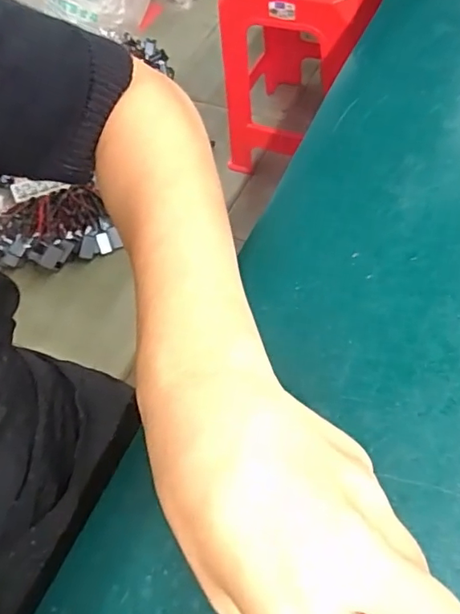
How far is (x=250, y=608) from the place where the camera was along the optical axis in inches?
6.41

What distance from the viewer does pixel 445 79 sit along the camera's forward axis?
342mm

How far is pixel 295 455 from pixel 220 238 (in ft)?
0.357

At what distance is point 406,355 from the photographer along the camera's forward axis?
10.63 inches

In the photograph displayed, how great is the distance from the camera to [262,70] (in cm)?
132.9

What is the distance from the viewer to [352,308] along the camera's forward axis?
0.942 ft

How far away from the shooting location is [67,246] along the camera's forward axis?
1.167 meters

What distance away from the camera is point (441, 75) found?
0.343 meters

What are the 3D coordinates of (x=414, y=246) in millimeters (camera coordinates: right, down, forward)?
(110, -36, 295)

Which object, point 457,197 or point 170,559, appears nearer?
point 170,559

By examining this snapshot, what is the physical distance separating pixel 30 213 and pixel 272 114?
67.0 cm

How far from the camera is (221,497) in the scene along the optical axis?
6.83 inches

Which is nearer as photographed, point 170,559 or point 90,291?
point 170,559

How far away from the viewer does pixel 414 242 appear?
11.68 inches

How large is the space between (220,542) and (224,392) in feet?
0.149

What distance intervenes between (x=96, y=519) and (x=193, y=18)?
1.813 meters

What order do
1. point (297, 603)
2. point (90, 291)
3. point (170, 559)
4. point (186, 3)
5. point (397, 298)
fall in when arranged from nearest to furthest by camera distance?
point (297, 603), point (170, 559), point (397, 298), point (90, 291), point (186, 3)

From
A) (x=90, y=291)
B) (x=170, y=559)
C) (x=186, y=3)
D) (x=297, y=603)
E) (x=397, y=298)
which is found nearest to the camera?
(x=297, y=603)

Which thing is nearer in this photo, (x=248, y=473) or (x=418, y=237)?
(x=248, y=473)

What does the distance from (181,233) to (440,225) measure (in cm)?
16.4

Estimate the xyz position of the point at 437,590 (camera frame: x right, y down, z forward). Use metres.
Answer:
(0.066, 0.087, 0.171)

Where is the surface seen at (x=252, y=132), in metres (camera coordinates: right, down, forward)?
(0.052, -0.402, 1.137)

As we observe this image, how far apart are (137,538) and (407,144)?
10.68 inches
